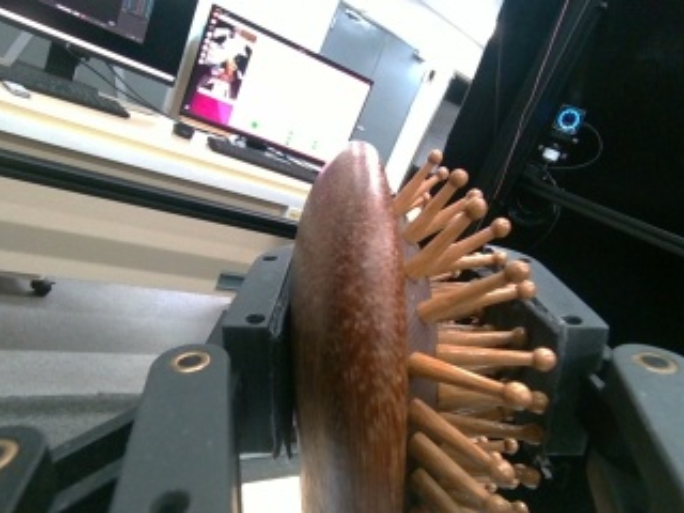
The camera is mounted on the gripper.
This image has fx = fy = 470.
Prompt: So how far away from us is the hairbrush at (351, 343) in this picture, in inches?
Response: The depth is 2.7 inches.

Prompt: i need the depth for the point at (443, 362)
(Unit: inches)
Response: Close to 3.3 inches.

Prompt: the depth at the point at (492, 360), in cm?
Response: I'd say 8.6 centimetres.

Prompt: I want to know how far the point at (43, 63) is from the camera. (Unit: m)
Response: I'd estimate 1.477 metres.

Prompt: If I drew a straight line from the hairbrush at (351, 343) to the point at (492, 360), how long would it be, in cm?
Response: Roughly 3.2 centimetres in a straight line.

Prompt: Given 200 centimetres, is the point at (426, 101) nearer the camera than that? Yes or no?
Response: No

